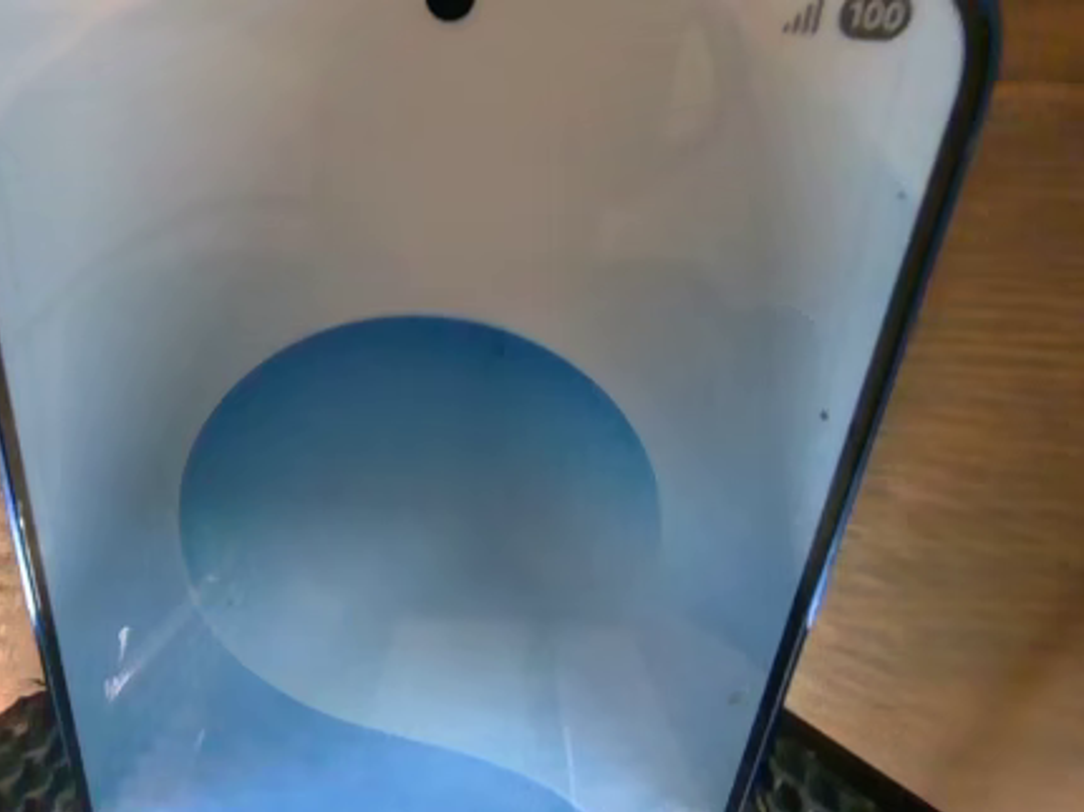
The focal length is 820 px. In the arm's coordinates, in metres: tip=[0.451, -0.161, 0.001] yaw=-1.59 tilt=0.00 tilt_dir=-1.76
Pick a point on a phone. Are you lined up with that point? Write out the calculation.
Phone: pixel (442, 273)
Going straight down, the gripper lands at: (417, 745)
Gap right in the picture ≈ 0.001 m
Gap up in the picture ≈ 0.057 m
Picture right, in the arm's axes = (cos(yaw), sin(yaw)) = (cos(-1.59), sin(-1.59)) = (-0.019, -1.000)
Picture up, in the arm's axes = (-sin(yaw), cos(yaw)) = (1.000, -0.019)
Move = gap right × picture right + gap up × picture up = 0.001 × (-0.019, -1.000) + 0.057 × (1.000, -0.019) = (0.057, -0.002) m
Target = tip + move = (0.451, -0.161) + (0.057, -0.002) = (0.508, -0.163) m
Distance to move = √(0.057² + (-0.002)²) = 0.057 m
Lined up (within 0.02 m)? 0.057 ≥ 0.02, so no
